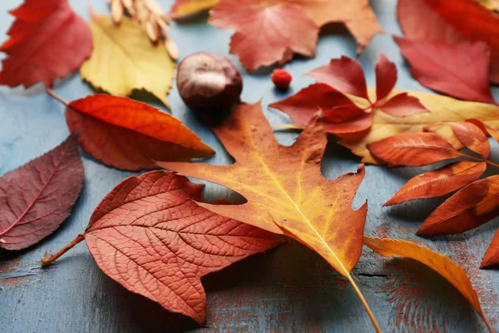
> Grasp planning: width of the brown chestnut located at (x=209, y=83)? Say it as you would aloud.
Three centimetres.
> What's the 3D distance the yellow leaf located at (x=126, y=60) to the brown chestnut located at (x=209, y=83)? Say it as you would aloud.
Six centimetres.
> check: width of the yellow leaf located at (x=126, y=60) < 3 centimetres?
No.
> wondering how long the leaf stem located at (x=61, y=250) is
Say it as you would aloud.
Two centimetres.
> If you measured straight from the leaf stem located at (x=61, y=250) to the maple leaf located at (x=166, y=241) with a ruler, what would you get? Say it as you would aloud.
Four centimetres.
